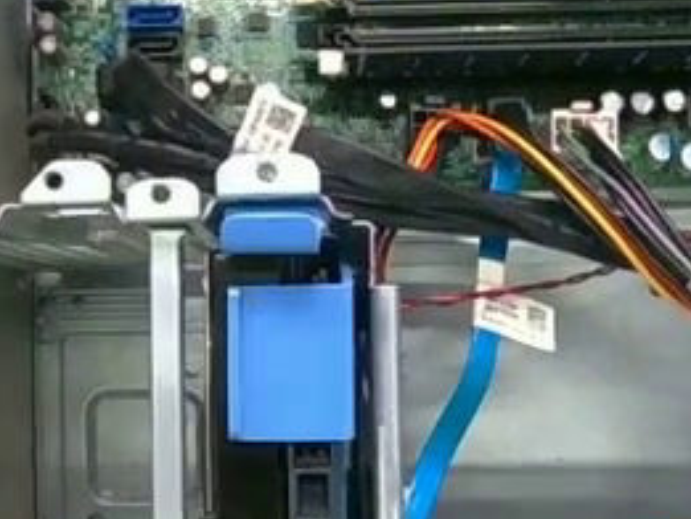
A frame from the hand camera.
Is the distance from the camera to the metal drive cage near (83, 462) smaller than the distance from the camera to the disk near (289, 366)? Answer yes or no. no
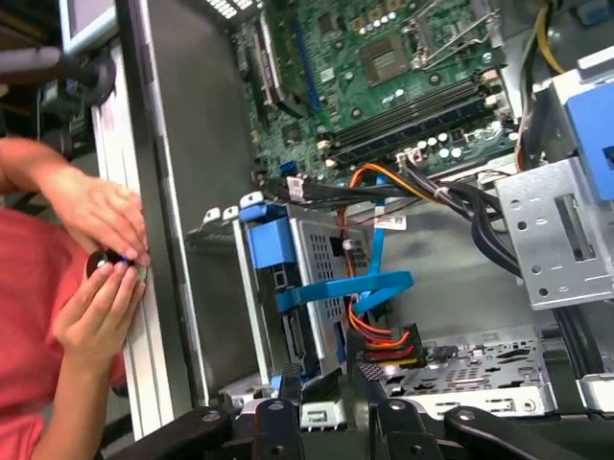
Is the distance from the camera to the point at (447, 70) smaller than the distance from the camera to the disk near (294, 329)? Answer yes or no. no
